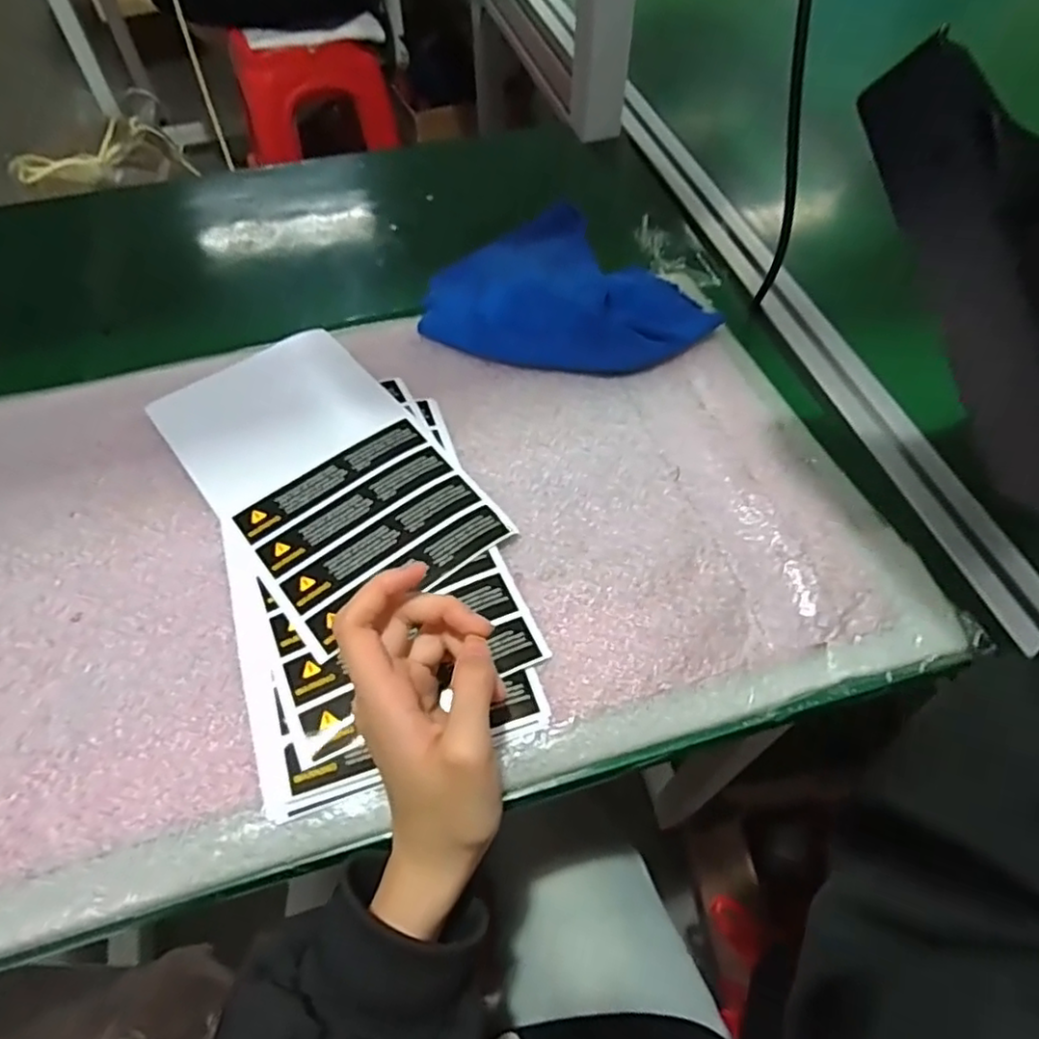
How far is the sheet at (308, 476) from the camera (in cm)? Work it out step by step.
Edges: (270, 346), (434, 586)
Real span: about 17.8 cm
Span in the image = sqrt((434 - 270)^2 + (586 - 346)^2) = 291 px
Focal length: about 670 px
Distance from the camera = focal length * real span / span in the image = 670 * 17.8 / 291 = 41.0 cm
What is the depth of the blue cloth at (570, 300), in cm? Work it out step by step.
Edges: (440, 270), (713, 333)
Real span: about 20.2 cm
Span in the image = sqrt((713 - 440)^2 + (333 - 270)^2) = 280 px
Distance from the camera = focal length * real span / span in the image = 670 * 20.2 / 280 = 48.3 cm
